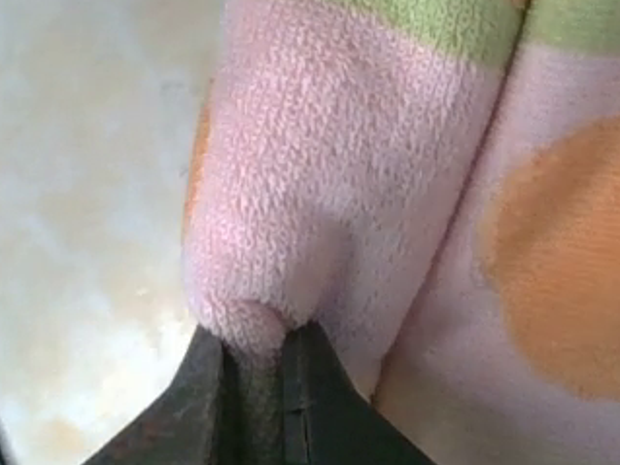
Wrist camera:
(1) Please determine how far apart the spot at (516, 53) and the spot at (440, 158) are. (Unit: cm)
Solution: 2.0 centimeters.
(2) Under 20 centimeters from the camera, the spot at (407, 318)?
Solution: Yes.
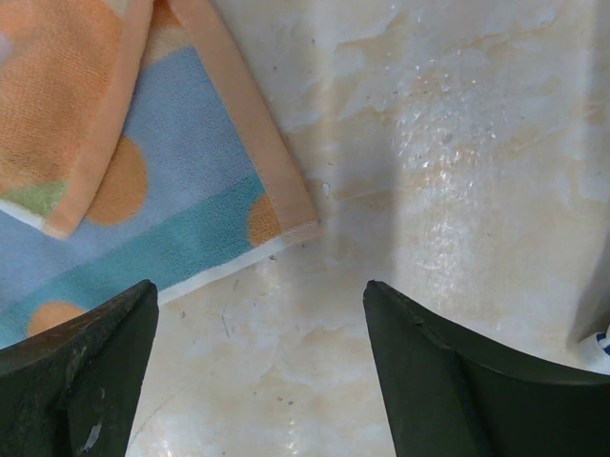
(3) Please determine how far apart the spot at (252, 91) and the spot at (85, 354) are. (Unit: cm)
Solution: 12.2 centimeters.
(4) Under 10 centimeters from the camera, the spot at (336, 359)?
Solution: No.
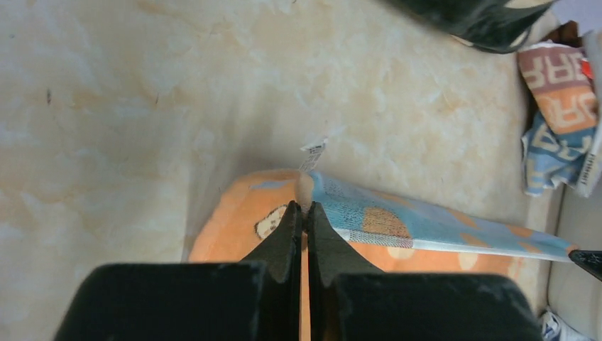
(5) Please determine how far apart the spot at (187, 284) and the spot at (414, 24) are. (Unit: cm)
Solution: 36.7 centimeters.
(6) Under 10 centimeters from the camera, the spot at (276, 115)?
Solution: No.
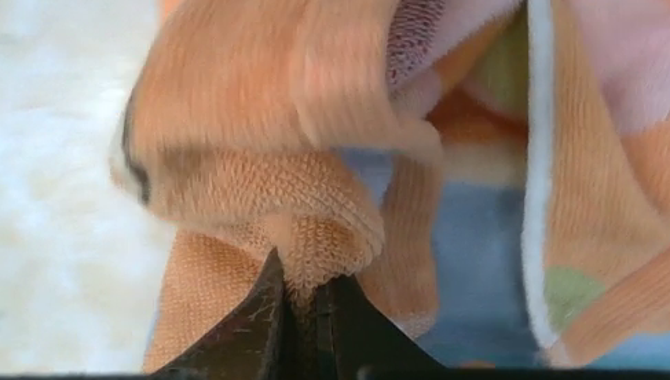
(7) Please determine how far apart the spot at (307, 112) and the spot at (335, 98) are. (Unit: cm)
Solution: 0.6 centimeters.
(8) Under 7 centimeters from the camera, the spot at (489, 165)?
Solution: No.
